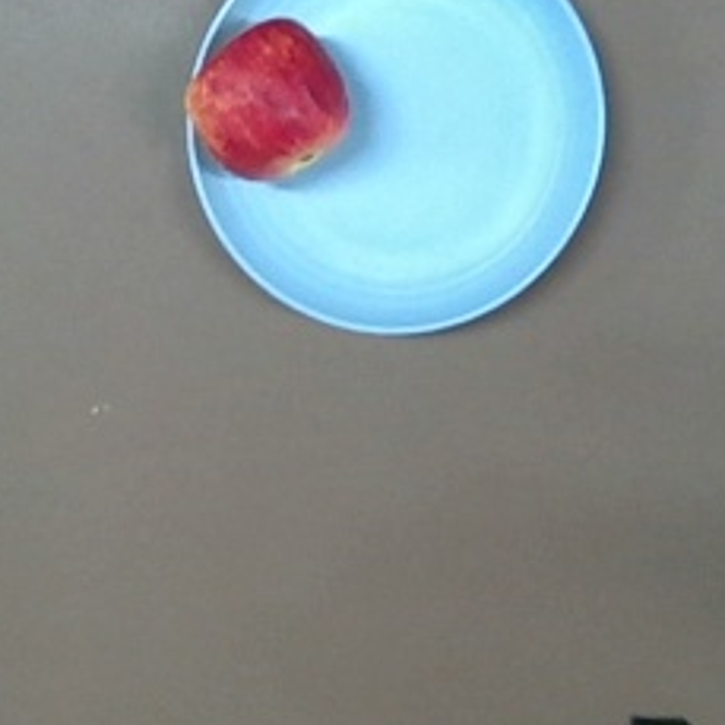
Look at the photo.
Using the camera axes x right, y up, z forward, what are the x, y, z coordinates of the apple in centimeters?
-3.3, 10.1, 54.4

